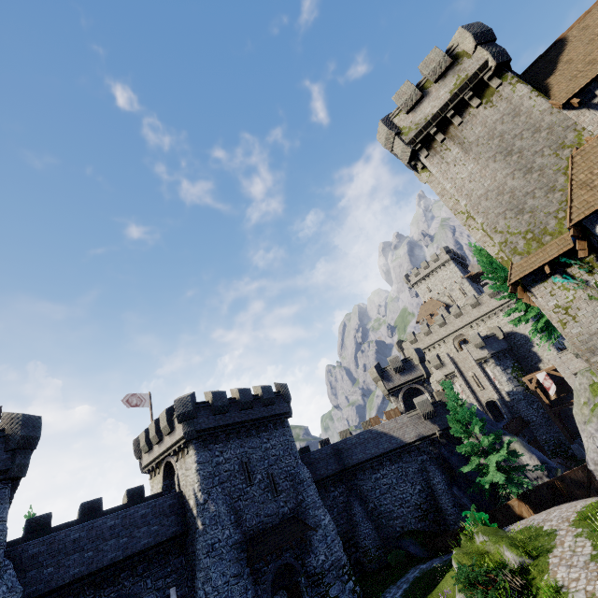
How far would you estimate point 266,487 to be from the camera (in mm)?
24172

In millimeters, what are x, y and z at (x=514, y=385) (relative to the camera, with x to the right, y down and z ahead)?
(29533, 11852, 41000)

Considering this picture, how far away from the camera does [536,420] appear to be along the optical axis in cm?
3878

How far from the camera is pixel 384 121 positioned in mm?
21094

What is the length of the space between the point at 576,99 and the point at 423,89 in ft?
28.3

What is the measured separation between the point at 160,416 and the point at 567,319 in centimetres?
2794

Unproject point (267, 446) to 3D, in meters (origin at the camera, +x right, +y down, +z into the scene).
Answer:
(-2.76, 12.96, 26.33)

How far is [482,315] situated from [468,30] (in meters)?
40.1

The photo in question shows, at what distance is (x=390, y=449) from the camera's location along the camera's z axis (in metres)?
30.3

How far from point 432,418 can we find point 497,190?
22980 millimetres

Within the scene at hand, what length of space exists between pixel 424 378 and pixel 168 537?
29.3 meters

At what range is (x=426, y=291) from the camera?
6688cm

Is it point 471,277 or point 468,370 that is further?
point 471,277

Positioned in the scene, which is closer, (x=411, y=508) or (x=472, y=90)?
(x=472, y=90)

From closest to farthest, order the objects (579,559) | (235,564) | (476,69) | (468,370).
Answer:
(579,559), (476,69), (235,564), (468,370)

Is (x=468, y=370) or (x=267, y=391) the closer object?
(x=267, y=391)

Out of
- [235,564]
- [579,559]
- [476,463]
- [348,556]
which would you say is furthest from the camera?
[348,556]

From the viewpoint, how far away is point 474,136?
17578 millimetres

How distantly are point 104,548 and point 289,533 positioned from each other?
1217 cm

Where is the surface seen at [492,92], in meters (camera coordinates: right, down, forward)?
(11.09, -11.79, 17.11)

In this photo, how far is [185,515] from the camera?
21953 mm

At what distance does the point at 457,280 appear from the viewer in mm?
62531

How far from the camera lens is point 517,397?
40.3 m
